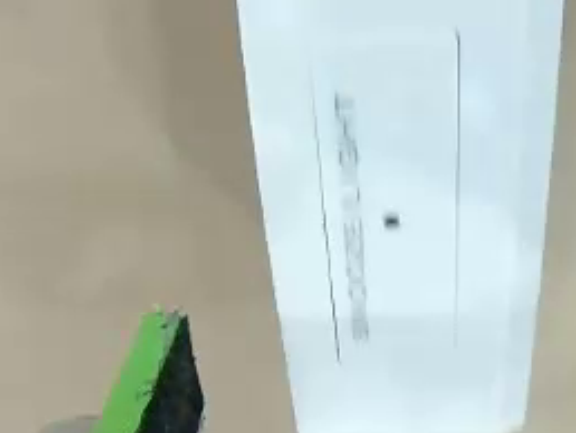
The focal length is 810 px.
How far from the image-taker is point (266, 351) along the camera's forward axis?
0.806 feet

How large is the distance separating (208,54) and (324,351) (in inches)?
3.18

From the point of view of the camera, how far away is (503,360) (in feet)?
0.48

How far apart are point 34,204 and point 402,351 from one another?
118mm

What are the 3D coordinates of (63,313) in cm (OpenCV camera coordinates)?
(-6.8, 3.0, 23.9)

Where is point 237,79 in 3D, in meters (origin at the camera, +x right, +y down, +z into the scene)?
(-0.012, -0.033, 0.193)

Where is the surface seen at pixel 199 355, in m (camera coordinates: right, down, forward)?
(-0.028, 0.043, 0.248)

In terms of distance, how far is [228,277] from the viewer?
0.754 ft

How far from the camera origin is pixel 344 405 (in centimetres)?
15.3

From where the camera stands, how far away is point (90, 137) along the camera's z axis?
20.3 cm

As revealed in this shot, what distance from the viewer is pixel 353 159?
12.1 centimetres

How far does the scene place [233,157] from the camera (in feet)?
0.68

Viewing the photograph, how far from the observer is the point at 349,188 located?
0.407 ft

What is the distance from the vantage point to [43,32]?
0.612ft

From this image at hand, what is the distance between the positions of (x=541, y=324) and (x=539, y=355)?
0.01 metres

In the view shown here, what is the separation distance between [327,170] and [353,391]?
50mm

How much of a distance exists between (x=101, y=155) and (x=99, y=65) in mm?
25

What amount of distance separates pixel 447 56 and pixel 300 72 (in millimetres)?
21
